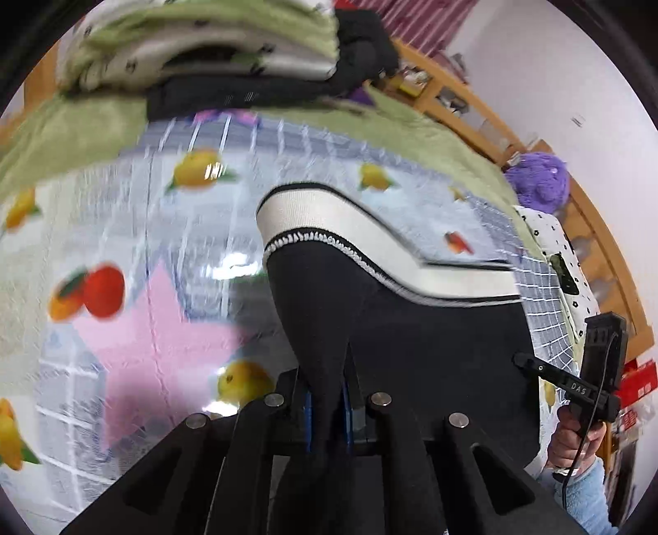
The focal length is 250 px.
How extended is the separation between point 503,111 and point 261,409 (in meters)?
2.173

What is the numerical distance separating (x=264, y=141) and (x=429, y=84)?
0.860 m

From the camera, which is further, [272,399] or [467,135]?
[467,135]

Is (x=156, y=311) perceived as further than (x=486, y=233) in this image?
No

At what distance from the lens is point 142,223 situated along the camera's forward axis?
0.614 ft

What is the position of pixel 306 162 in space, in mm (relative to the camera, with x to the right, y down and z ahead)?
(-25, -166, 313)

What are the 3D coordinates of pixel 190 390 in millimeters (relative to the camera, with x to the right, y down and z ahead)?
(-93, 72, 148)

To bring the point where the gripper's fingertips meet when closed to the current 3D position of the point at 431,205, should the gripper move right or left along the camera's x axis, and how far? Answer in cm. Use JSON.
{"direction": "right", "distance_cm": 18.6}

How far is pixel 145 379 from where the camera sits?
13.6 centimetres

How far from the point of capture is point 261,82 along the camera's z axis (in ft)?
1.084

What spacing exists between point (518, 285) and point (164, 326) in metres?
0.635

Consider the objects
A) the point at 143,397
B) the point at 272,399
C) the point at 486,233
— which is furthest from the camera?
the point at 486,233

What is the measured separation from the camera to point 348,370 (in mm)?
91

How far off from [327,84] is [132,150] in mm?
396

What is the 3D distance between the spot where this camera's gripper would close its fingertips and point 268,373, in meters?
0.072

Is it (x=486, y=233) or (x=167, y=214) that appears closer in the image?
(x=167, y=214)

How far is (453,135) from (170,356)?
1218mm

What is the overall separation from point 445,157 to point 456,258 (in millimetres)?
488

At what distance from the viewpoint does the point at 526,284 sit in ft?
1.559

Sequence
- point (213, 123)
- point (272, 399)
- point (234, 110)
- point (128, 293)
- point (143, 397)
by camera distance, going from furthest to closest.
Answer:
point (234, 110) > point (213, 123) > point (128, 293) > point (143, 397) > point (272, 399)

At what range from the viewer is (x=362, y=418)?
0.223 feet

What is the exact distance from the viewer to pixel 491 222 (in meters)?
0.545

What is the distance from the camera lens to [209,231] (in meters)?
0.214

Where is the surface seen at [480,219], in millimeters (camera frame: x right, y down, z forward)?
(363, -155, 499)

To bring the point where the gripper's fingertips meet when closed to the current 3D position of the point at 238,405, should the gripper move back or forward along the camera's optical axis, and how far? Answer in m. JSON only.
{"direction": "forward", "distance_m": 0.027}

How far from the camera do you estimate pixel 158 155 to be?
22.4cm

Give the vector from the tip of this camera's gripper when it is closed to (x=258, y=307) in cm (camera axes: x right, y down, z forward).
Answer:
(-5.5, -1.8, 7.3)
